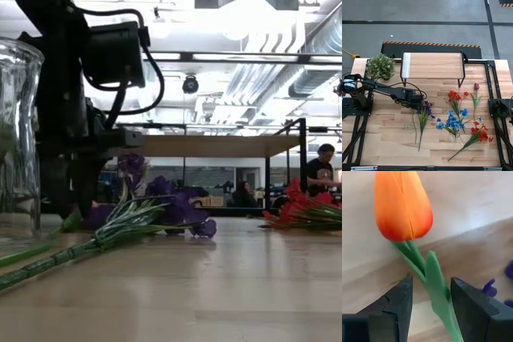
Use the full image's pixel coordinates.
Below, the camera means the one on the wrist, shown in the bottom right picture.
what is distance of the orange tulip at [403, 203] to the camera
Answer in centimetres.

~7.9 cm.

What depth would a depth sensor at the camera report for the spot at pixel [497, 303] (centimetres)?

~7.0 cm.

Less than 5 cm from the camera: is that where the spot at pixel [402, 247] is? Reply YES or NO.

NO.

